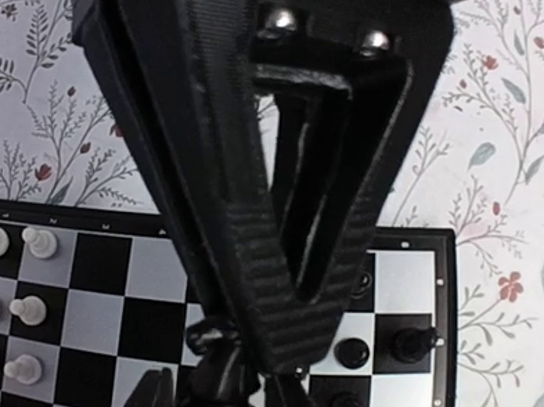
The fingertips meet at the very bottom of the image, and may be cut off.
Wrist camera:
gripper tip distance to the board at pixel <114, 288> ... 15.2 cm
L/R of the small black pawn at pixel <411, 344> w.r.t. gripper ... right
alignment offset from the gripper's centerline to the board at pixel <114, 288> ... left 5.5 cm; down 7.9 cm
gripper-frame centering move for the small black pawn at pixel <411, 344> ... right 9.3 cm; down 8.6 cm
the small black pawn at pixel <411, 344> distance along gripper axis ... 8.2 cm
